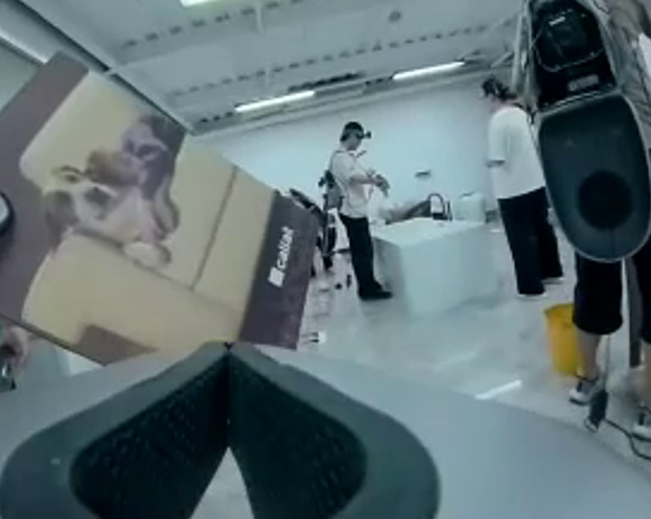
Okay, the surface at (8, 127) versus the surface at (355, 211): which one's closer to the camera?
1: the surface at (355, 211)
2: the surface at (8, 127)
2: the surface at (8, 127)
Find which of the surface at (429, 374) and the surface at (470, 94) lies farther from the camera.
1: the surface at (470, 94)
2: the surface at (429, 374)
1: the surface at (470, 94)
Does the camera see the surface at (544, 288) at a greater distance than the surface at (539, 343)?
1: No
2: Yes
2: Yes
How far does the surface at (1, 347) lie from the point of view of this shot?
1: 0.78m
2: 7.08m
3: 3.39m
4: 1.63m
1: 0.78m
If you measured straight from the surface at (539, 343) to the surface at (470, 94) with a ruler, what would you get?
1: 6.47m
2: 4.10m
2: 4.10m
